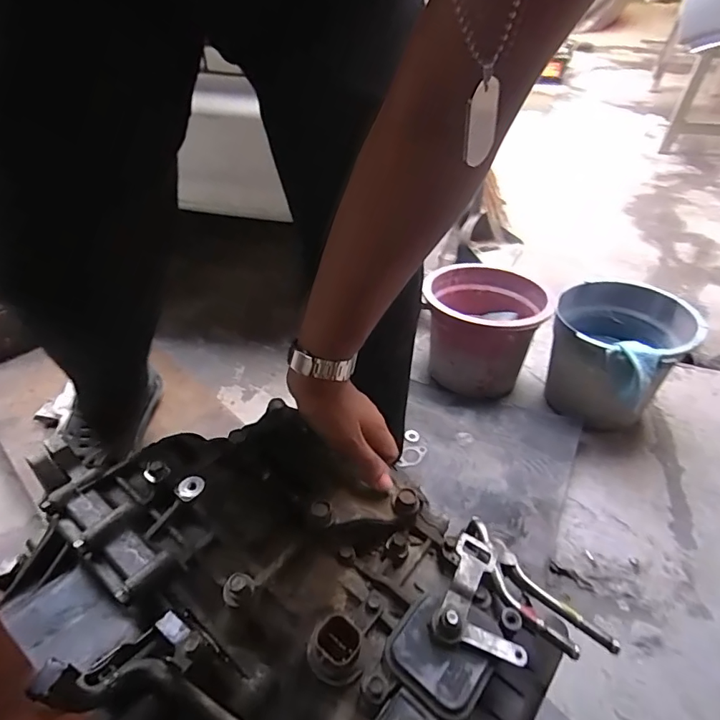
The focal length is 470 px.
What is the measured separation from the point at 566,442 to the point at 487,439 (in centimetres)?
14.7

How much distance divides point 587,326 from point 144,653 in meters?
1.029

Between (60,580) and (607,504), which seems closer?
(60,580)

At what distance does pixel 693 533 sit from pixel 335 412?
75.7 centimetres

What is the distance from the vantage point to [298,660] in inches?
13.31

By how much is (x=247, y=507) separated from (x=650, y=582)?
2.308ft

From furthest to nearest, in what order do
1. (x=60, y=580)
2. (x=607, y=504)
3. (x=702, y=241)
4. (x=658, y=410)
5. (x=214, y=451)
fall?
(x=702, y=241)
(x=658, y=410)
(x=607, y=504)
(x=214, y=451)
(x=60, y=580)

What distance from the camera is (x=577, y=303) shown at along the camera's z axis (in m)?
0.954

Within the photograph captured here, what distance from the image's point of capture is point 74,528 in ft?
1.278

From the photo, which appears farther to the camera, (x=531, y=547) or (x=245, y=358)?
(x=245, y=358)

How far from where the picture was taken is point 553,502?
2.614 feet

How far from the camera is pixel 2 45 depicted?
376 mm

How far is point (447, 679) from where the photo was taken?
30.2 cm

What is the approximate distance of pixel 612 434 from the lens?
3.236 feet

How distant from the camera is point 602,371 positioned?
0.837 metres

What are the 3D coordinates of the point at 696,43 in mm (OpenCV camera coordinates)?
(1200, -1131, 1677)

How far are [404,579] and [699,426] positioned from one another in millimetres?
934

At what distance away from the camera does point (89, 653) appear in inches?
12.49

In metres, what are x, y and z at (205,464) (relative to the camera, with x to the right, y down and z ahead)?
(-0.145, 0.098, 0.440)

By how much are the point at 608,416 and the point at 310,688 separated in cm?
89.5

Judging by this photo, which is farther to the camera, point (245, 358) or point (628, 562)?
point (245, 358)

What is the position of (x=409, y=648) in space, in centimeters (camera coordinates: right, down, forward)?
(3.4, 19.5, 31.8)

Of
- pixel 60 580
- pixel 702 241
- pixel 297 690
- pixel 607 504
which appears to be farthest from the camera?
pixel 702 241
